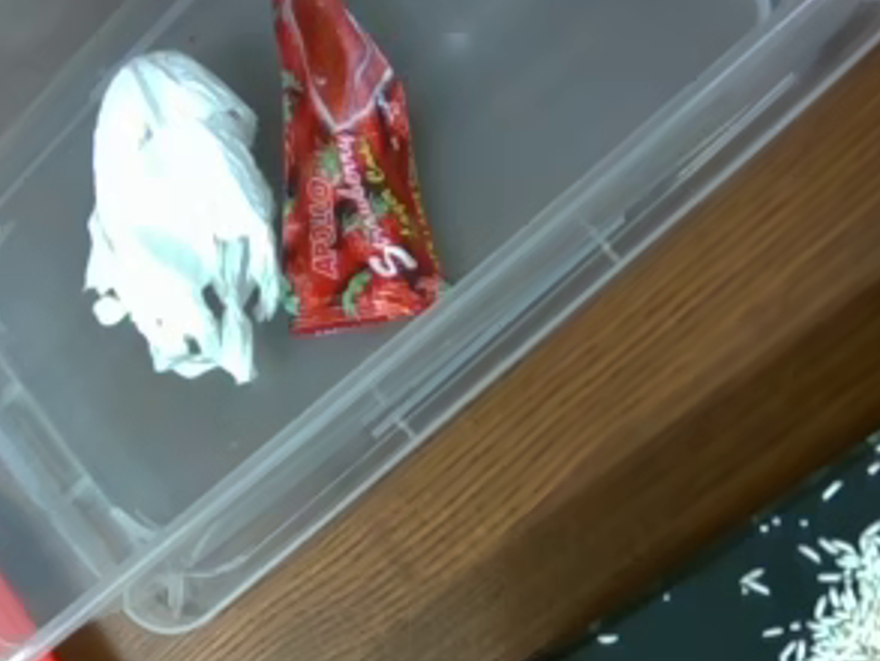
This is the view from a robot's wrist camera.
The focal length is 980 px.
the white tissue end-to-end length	10.1 centimetres
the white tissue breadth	6.1 centimetres
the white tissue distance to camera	32.0 centimetres
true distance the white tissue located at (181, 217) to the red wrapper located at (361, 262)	6.2 centimetres
